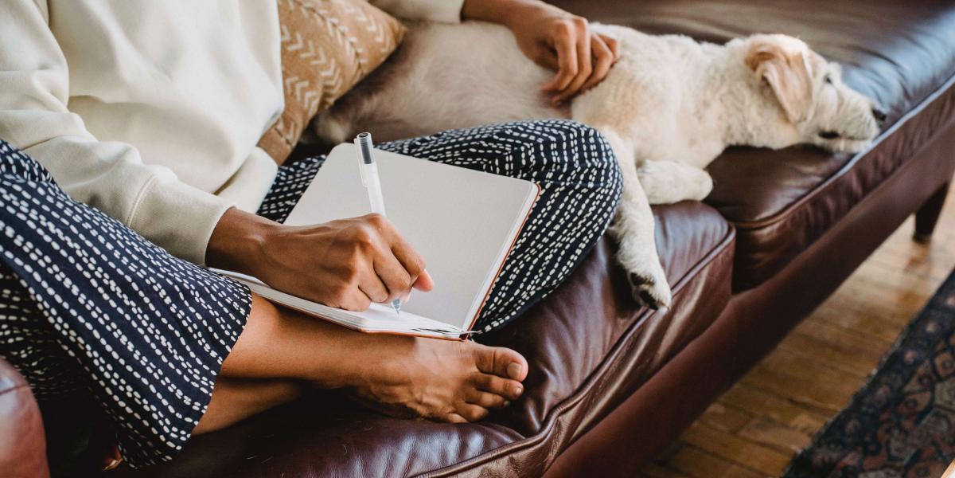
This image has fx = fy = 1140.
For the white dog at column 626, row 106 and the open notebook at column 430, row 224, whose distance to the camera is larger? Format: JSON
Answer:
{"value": "white dog"}
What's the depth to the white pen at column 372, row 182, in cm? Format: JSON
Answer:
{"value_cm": 84.8}
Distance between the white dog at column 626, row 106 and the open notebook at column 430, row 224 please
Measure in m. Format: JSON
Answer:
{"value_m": 0.354}
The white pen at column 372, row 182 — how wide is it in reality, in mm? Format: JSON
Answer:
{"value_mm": 13}
